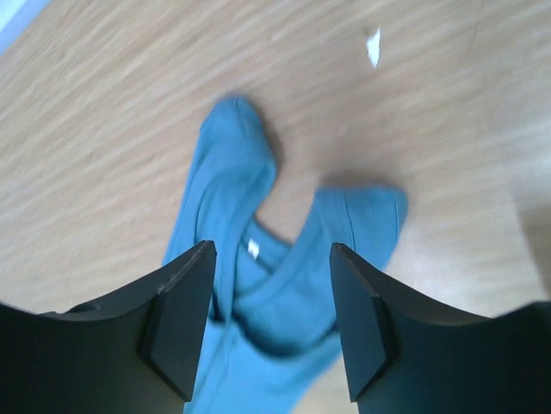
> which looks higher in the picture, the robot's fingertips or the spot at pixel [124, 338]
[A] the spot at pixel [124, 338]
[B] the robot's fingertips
B
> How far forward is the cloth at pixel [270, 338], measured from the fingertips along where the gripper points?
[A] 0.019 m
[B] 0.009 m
A
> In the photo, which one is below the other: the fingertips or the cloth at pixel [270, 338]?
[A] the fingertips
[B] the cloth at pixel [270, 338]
B
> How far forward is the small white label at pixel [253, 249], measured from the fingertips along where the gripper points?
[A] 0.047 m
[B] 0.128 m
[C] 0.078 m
C
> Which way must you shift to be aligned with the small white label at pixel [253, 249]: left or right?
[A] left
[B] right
A
